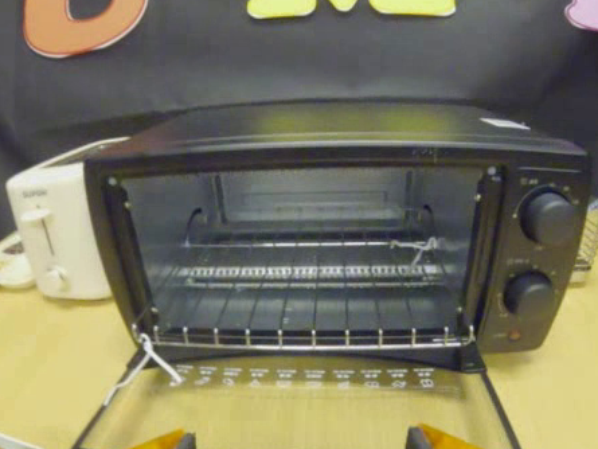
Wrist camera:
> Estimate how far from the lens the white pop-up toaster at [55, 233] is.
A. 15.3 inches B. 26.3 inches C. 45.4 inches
A
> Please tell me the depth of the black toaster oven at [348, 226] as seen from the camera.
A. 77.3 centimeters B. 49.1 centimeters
B
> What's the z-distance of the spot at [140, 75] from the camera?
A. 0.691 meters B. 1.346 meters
A
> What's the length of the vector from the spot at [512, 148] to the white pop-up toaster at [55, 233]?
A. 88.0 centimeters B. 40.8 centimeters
B
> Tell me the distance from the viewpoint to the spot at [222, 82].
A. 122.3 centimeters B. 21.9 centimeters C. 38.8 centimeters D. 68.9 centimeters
D
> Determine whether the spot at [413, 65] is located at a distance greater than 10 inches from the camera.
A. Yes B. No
A
